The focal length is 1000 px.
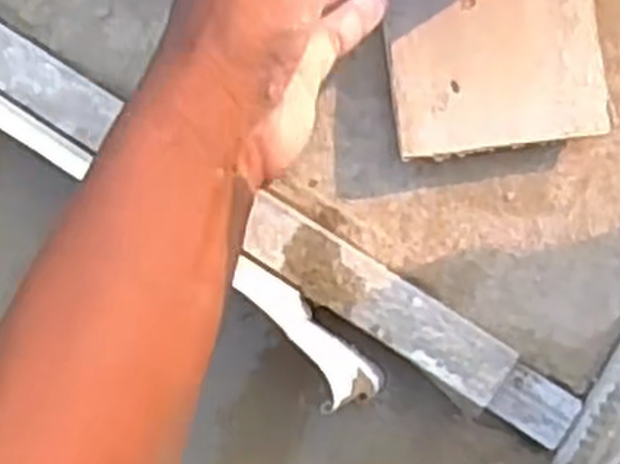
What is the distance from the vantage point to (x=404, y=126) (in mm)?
504

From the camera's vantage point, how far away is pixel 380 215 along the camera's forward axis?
0.521 m

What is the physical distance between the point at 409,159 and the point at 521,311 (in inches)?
3.76

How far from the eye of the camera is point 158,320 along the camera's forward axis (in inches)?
10.32

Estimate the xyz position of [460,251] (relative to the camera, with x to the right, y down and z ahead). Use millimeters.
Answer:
(77, 10, 517)

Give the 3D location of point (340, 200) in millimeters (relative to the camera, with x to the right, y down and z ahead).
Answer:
(16, -16, 524)

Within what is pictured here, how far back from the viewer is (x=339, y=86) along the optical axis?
1.733ft

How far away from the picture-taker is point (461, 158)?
0.513m

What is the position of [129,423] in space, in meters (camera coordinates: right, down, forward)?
(-0.045, 0.048, 0.247)

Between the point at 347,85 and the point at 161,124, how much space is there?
10.27 inches

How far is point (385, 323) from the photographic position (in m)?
0.476

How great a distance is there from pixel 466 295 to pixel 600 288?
0.218 feet

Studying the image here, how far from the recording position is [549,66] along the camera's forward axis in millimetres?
507

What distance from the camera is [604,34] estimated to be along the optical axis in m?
0.522

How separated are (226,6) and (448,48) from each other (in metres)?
0.243

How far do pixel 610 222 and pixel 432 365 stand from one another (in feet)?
0.407

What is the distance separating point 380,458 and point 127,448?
27.6 cm

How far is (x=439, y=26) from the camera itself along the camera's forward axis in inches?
20.30
